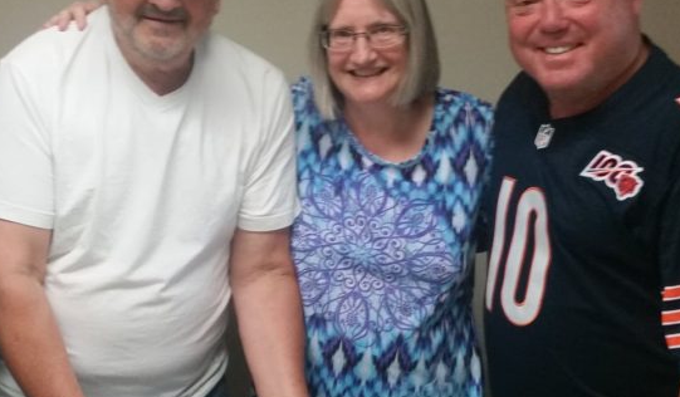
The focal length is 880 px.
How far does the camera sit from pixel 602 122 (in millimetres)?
1588

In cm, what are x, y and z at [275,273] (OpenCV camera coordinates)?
(-13, 15, 173)

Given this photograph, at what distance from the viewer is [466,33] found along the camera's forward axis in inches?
97.9

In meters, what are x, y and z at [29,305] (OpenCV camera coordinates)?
(-0.54, 0.18, 1.47)

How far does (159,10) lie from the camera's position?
5.12 feet

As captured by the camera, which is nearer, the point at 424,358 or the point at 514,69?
the point at 424,358

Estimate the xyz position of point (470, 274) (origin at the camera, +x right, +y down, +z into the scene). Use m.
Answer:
(0.26, 0.16, 1.85)

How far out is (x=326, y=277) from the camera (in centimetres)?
175

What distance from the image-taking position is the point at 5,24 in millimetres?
2287

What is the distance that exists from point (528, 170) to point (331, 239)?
1.26ft

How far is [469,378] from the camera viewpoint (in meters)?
1.82

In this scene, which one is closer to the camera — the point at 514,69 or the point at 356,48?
the point at 356,48

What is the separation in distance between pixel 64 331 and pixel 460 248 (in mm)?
772

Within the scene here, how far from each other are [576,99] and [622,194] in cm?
22

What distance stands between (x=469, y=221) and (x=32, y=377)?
877 millimetres

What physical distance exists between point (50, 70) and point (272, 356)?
26.5 inches

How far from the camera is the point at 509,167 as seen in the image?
1.73 m

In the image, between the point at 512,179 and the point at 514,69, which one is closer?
the point at 512,179

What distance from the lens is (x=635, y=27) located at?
161 cm

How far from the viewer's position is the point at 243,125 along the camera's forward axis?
1.69 m

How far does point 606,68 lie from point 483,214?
385mm
